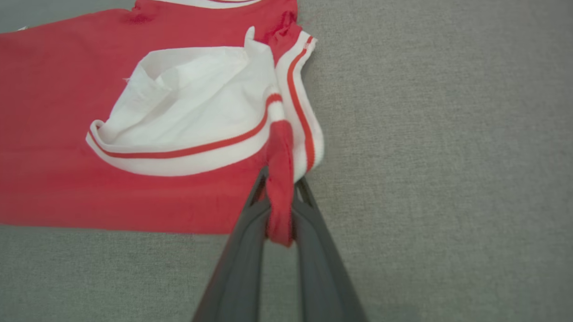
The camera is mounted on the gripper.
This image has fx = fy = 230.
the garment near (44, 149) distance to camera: 19 centimeters
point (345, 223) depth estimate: 15 centimeters
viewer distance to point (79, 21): 23 centimeters
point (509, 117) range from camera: 16 centimeters
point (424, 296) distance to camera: 14 centimeters
